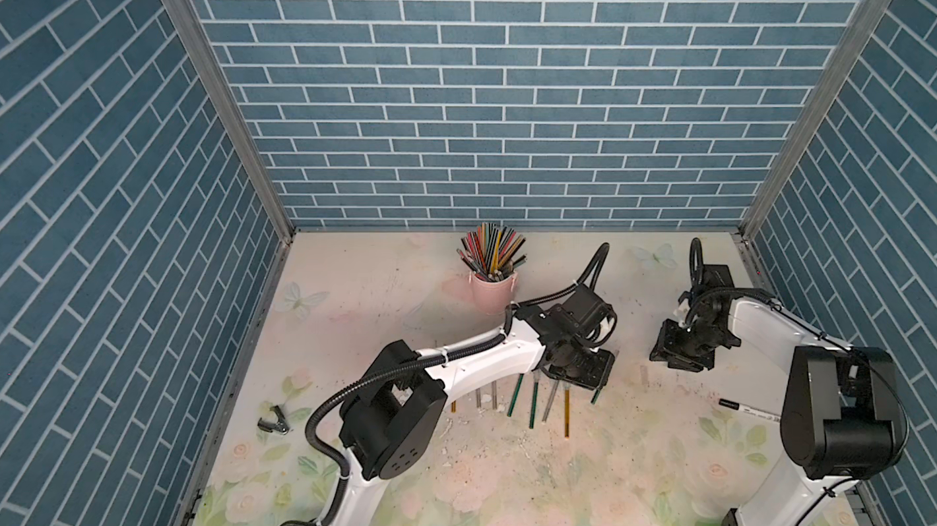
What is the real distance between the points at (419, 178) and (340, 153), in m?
0.185
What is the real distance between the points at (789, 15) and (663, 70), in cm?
22.6
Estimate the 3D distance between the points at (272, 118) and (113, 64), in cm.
32.7
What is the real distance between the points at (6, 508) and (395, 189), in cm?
83.8
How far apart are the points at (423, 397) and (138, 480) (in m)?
0.587
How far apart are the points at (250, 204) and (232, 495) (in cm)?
62.2
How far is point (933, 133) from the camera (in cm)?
74.5
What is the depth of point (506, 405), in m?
0.937
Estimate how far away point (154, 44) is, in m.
0.808
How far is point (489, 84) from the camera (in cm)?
96.7
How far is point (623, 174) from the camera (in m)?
1.141
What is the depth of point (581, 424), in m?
0.915
